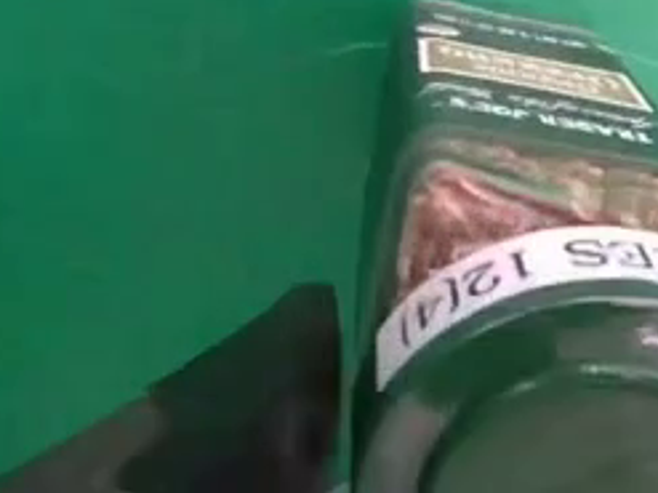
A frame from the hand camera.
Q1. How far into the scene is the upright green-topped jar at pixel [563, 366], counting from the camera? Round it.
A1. Estimated at 7 cm.

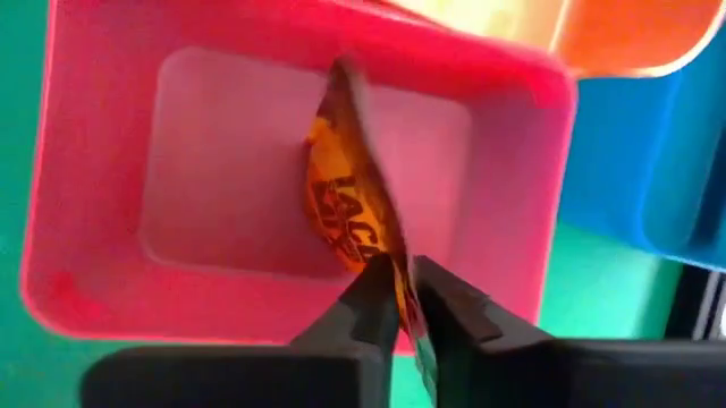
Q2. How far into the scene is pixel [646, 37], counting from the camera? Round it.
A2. Estimated at 16 cm.

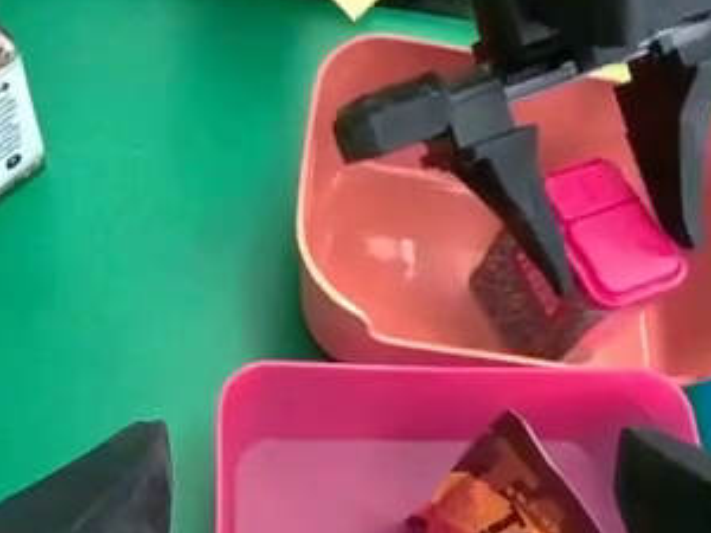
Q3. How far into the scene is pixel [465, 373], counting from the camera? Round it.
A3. Estimated at 29 cm.

